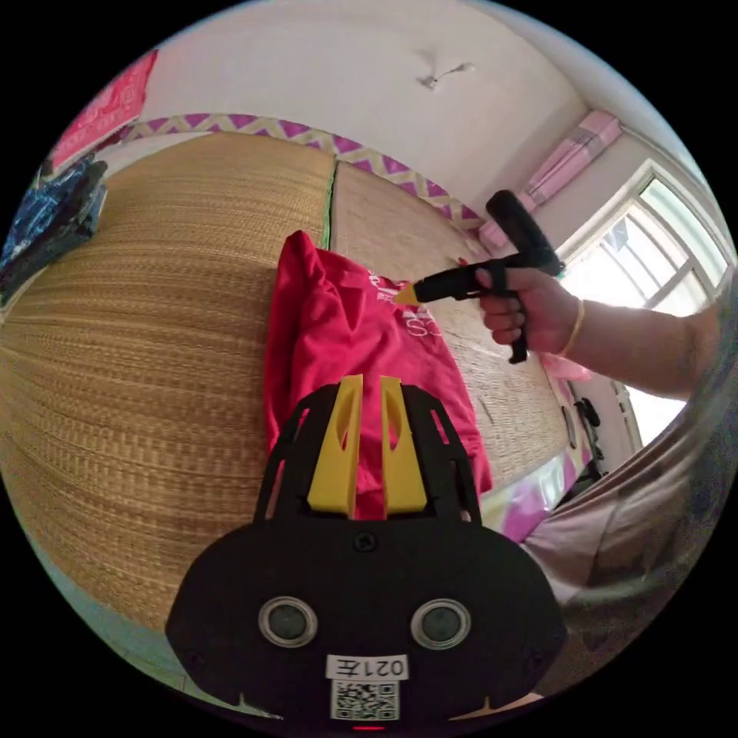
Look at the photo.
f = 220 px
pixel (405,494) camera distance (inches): 2.5
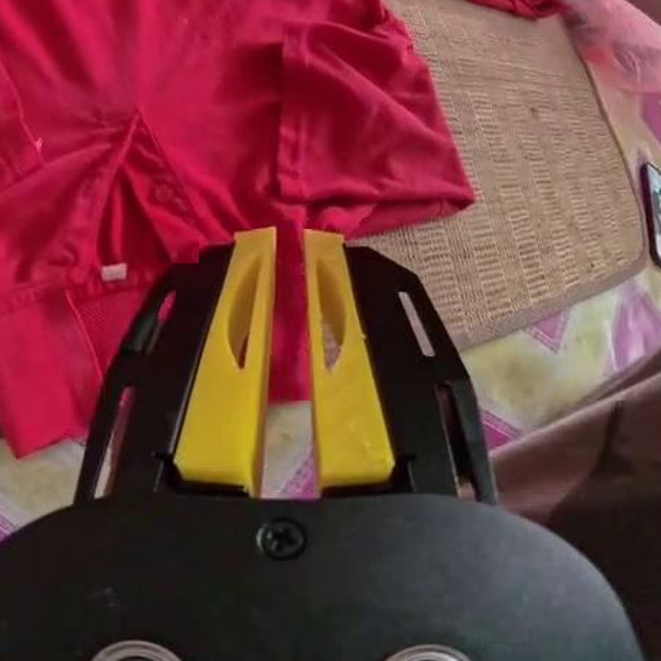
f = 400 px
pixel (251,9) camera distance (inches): 10.1
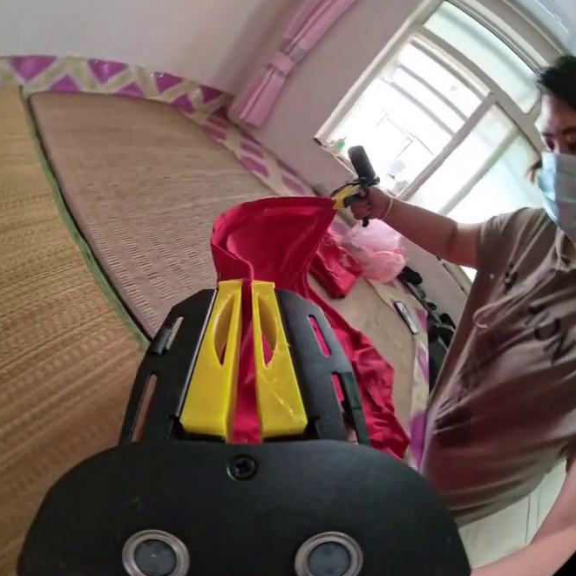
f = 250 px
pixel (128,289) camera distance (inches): 13.1
